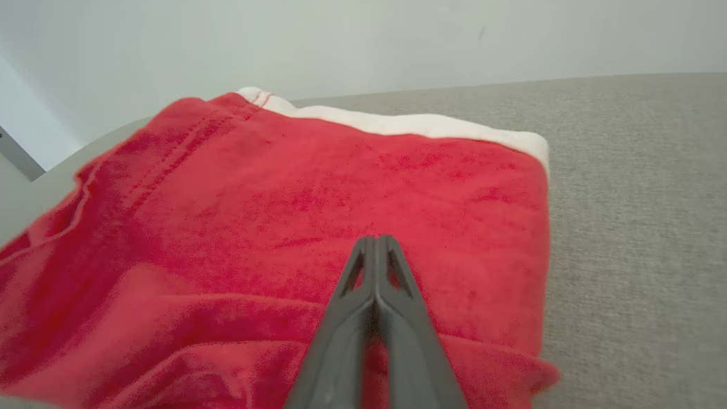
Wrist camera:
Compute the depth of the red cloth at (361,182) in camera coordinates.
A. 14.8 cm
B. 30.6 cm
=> A.
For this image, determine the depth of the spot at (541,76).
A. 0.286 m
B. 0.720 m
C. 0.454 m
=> C.
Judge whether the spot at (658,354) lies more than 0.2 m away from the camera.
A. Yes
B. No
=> B.
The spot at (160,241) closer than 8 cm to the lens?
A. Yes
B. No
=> B.
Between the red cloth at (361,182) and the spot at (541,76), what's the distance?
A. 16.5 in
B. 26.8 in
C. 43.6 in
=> A.
